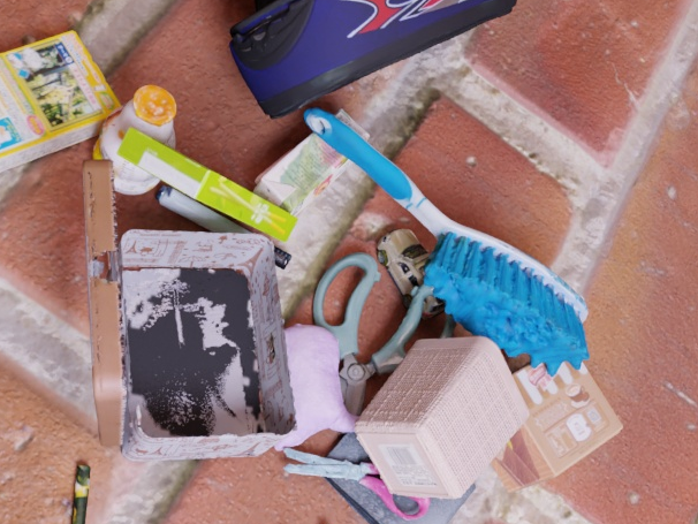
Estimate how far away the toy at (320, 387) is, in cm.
90.2
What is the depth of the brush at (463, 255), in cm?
91.9
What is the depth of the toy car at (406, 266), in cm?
98.3
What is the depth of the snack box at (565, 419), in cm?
95.6
